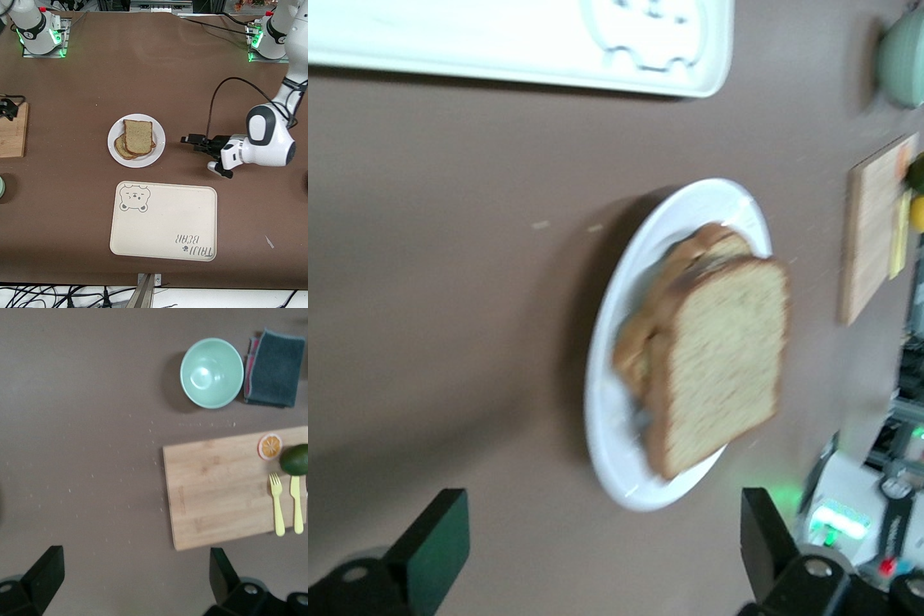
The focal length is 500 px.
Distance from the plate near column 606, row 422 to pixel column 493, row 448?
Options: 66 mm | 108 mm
66 mm
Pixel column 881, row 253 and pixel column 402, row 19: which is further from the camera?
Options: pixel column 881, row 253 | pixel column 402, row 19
pixel column 881, row 253
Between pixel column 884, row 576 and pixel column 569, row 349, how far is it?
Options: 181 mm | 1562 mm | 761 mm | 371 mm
761 mm
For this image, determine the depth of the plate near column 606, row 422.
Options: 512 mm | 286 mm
286 mm
